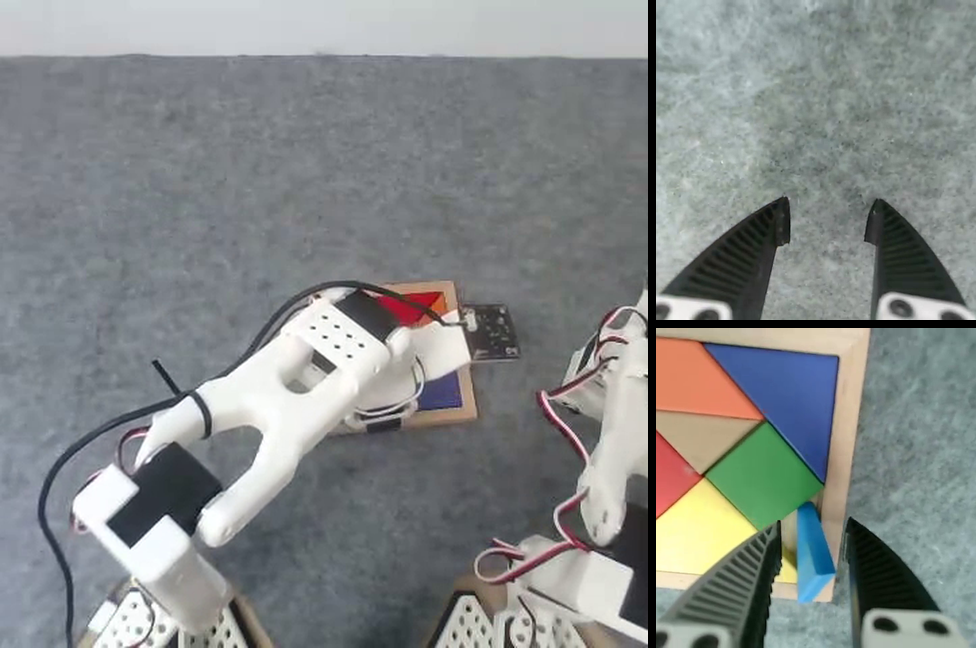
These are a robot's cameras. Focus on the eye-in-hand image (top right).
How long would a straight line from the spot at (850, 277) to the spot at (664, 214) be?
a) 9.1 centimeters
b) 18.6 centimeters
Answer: a
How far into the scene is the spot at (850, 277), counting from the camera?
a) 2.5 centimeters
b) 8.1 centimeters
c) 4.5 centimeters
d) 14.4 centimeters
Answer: d
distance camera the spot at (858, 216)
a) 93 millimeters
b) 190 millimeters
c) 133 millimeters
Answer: c
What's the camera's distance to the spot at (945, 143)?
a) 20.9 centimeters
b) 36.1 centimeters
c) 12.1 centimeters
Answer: c
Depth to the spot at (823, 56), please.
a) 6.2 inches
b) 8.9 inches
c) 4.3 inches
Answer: c
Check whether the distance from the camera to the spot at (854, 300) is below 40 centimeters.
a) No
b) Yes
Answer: b
